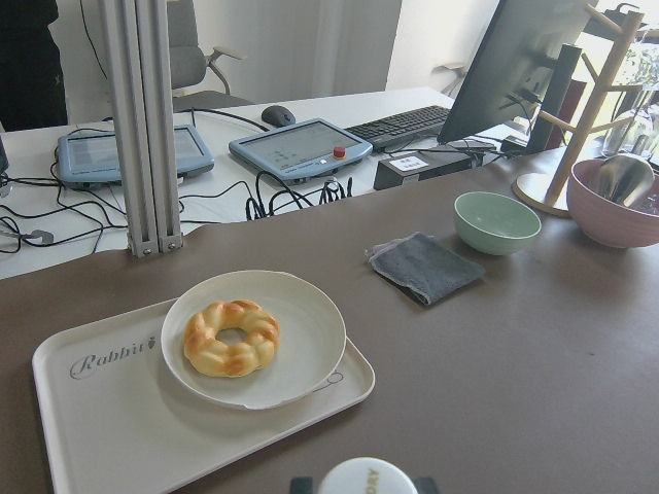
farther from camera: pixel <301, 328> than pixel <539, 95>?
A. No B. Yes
A
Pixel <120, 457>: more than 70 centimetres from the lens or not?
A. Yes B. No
B
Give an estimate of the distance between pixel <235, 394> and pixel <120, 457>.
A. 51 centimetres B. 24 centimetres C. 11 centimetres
C
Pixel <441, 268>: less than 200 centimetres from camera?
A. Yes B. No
A
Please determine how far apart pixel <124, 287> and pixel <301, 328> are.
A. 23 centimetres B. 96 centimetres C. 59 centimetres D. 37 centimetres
A
